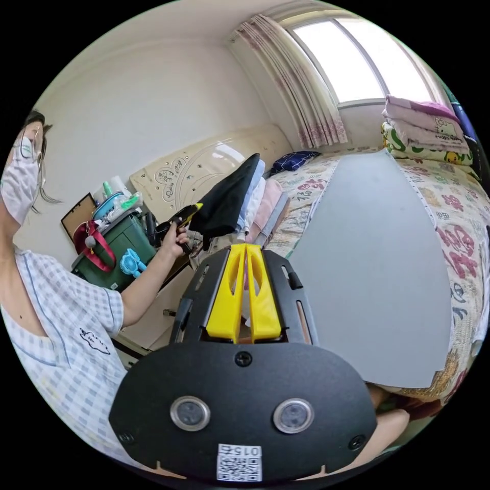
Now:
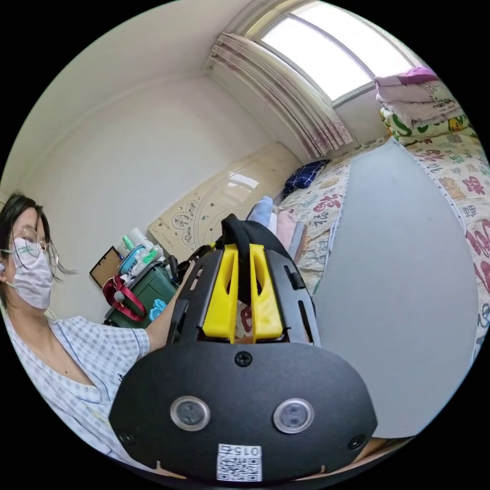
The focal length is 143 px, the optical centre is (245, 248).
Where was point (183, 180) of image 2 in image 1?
[175, 137]
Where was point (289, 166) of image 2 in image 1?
[280, 149]
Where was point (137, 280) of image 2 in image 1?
[111, 226]
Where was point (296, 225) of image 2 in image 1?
[282, 194]
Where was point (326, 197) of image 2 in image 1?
[311, 180]
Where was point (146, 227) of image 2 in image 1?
[128, 177]
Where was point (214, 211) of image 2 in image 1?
[200, 172]
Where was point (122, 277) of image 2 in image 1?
[96, 221]
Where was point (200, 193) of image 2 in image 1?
[190, 153]
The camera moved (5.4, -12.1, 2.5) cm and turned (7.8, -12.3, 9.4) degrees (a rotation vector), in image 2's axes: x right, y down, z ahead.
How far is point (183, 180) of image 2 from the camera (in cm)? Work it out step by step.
Same point in image 1: (175, 137)
Lens distortion: too large to triangulate
Depth: about 129.8 cm
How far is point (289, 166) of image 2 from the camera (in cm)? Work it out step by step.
Same point in image 1: (280, 149)
Lens distortion: too large to triangulate
Depth: about 182.2 cm
